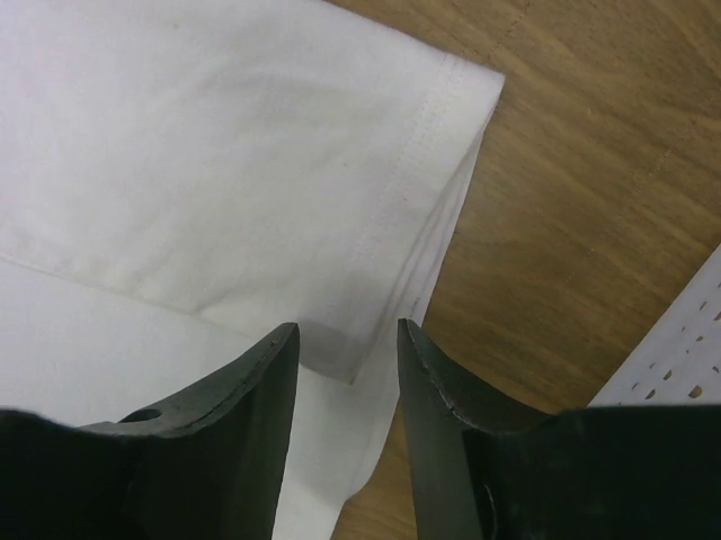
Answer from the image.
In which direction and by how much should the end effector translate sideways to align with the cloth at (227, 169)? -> 3.8 cm left.
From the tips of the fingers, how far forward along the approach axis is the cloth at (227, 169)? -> 3.6 cm.
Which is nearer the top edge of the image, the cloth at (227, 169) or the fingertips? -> The cloth at (227, 169).
